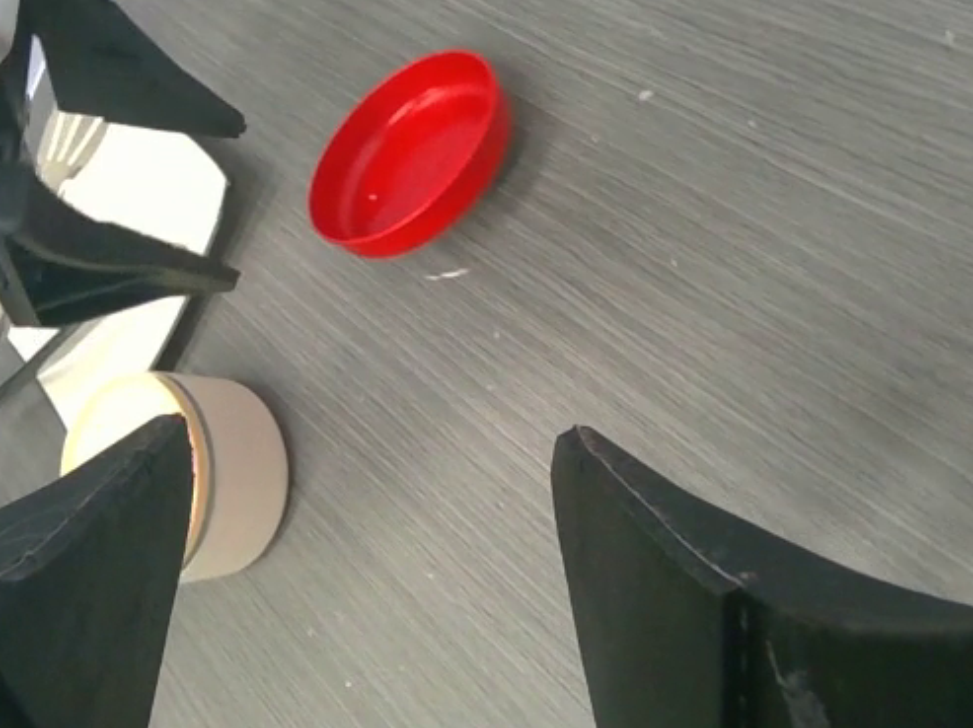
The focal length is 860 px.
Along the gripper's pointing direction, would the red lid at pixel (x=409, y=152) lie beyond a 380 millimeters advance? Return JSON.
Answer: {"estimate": false}
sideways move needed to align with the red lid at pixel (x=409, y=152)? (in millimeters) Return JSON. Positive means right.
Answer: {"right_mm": 16}
